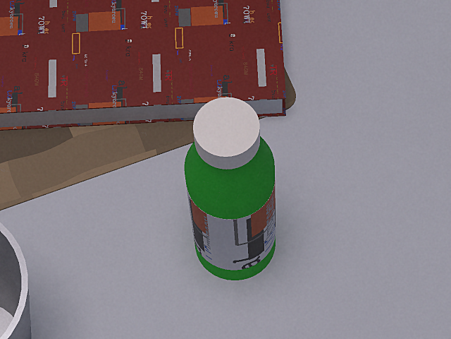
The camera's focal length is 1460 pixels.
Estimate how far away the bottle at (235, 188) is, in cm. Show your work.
Actual span ≈ 4.2 cm
Endpoints: (187, 190), (275, 187)
Span in pixels = √((275 − 187)² + (190 − 187)²) = 88 px
Depth = focal length × actual span ÷ span in pixels = 1460 × 4.2 ÷ 88 = 69.7 cm
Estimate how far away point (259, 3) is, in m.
0.817
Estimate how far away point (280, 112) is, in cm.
80.9
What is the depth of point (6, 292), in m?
0.743
